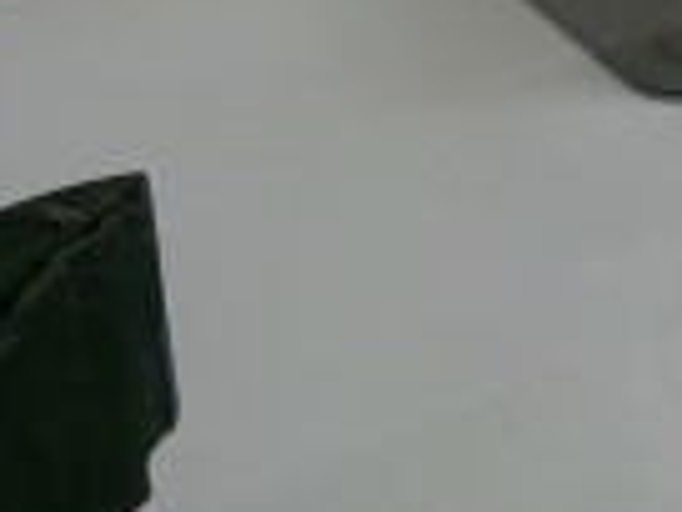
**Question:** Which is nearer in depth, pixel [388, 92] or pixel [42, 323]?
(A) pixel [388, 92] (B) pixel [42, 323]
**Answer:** B

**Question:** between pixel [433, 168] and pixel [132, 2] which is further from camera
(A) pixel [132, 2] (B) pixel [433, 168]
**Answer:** A

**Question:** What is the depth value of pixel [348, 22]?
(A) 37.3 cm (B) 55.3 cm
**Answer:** A

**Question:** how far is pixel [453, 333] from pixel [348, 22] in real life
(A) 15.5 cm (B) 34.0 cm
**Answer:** A

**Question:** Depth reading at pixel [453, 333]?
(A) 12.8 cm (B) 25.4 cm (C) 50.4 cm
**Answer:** B

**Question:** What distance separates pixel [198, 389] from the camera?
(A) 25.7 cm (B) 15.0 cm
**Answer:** A

